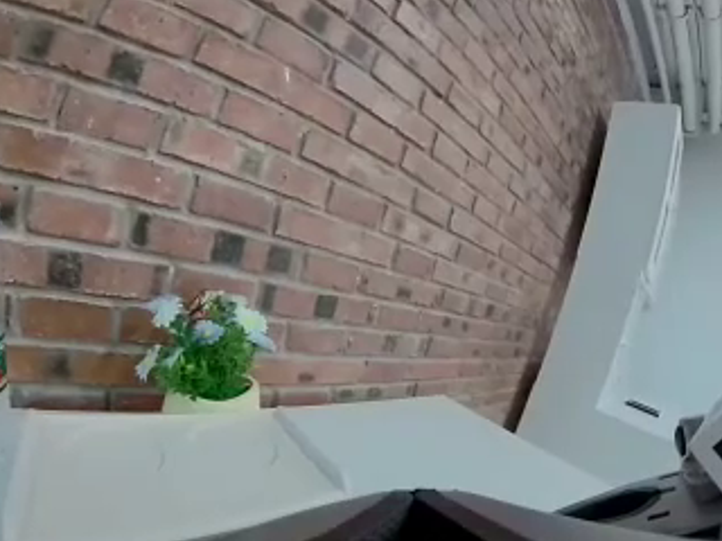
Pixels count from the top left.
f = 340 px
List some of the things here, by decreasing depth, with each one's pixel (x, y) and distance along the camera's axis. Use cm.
1. potted flower plant: [210, 343], 32.7 cm
2. white container: [174, 404], 31.8 cm

